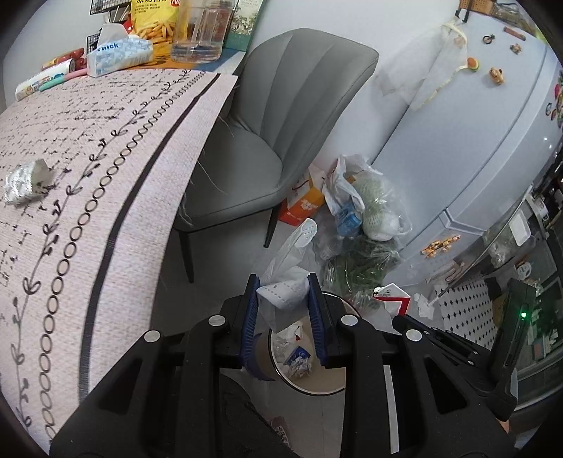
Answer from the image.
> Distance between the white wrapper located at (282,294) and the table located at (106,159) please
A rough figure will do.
17 cm
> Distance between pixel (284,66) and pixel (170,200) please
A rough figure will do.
70 cm
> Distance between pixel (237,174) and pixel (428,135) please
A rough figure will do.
76 cm
